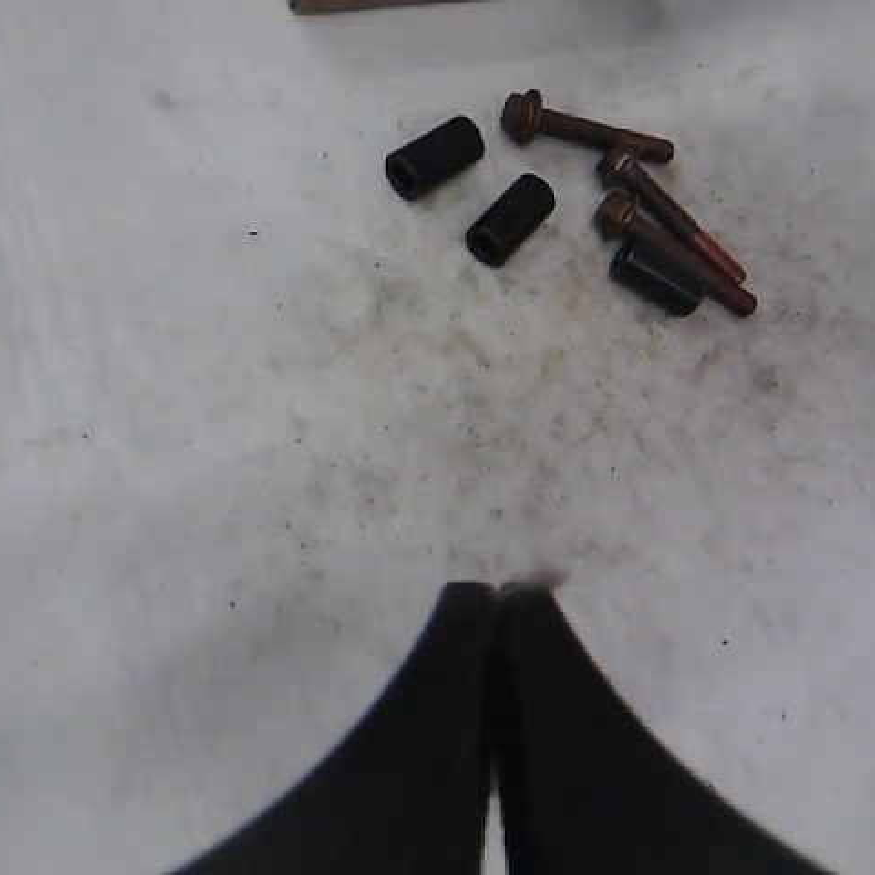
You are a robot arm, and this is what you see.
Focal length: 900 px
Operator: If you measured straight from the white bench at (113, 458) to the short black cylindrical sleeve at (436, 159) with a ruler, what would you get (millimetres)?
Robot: ~147 mm
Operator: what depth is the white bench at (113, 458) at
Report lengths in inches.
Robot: ~10.4 in
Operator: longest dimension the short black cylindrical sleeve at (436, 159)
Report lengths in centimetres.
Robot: ~3.8 cm
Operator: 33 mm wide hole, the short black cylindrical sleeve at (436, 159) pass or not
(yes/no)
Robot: yes
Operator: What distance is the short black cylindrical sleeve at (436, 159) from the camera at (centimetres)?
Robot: ~31.8 cm
